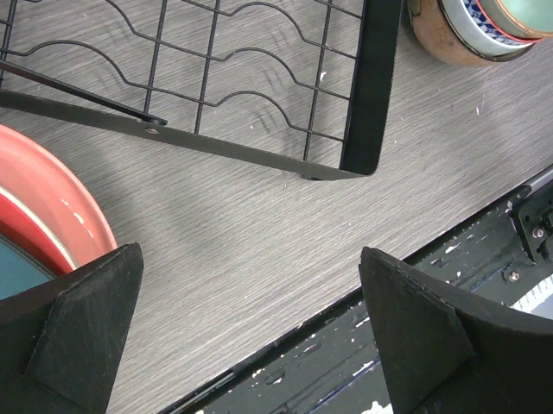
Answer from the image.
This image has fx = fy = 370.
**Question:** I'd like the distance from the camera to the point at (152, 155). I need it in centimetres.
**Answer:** The point at (152, 155) sits about 27.9 centimetres away.

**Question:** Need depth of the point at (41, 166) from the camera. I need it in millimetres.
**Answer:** I'd estimate 207 millimetres.

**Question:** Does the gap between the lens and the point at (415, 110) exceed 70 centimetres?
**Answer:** no

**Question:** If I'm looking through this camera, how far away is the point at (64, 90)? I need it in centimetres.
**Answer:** About 18.7 centimetres from the camera.

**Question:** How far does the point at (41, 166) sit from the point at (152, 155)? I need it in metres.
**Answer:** Close to 0.085 metres.

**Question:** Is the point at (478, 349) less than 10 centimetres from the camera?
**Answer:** yes

